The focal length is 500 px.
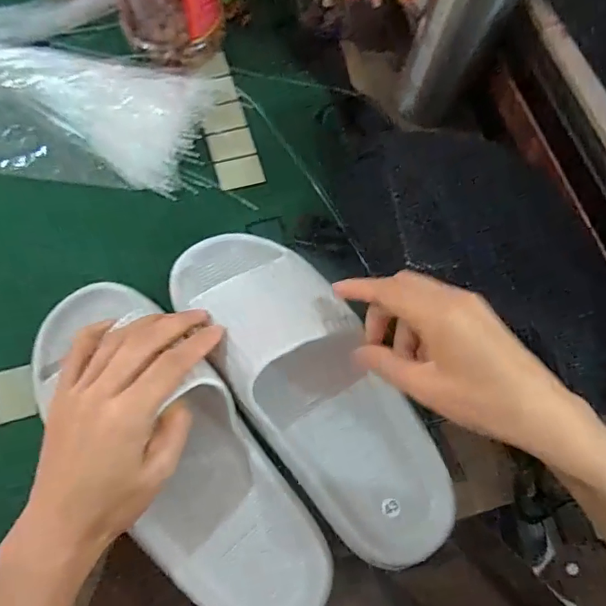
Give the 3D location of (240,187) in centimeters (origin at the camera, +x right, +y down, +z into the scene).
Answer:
(-5.4, -9.7, 44.5)

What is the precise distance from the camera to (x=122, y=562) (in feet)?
1.022

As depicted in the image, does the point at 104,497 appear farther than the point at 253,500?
No

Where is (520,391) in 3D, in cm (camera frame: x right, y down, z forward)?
(11.6, 4.9, 26.4)

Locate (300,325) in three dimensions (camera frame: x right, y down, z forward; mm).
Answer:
(-2, 17, 327)

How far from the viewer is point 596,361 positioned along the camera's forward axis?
1.276 ft

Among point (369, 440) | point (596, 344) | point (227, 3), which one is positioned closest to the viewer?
point (369, 440)

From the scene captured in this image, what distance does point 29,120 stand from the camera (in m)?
0.445

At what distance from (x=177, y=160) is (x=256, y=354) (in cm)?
20.5

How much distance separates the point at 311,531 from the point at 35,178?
0.357 meters

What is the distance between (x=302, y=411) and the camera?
0.350 metres

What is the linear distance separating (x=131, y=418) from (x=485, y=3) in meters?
0.381

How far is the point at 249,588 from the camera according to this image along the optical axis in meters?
0.303

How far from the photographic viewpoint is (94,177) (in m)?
0.426

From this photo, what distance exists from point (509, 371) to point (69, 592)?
26.1cm

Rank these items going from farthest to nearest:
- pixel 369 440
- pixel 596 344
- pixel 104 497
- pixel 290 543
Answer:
pixel 596 344 > pixel 369 440 > pixel 290 543 > pixel 104 497

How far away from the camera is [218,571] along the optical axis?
0.306 m

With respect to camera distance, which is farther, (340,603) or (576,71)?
(576,71)

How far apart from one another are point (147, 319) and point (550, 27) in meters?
0.358

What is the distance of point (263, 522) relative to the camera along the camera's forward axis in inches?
12.61

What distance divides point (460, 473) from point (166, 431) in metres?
0.213

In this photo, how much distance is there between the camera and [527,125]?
1.394 ft

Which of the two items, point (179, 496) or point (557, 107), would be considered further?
point (557, 107)
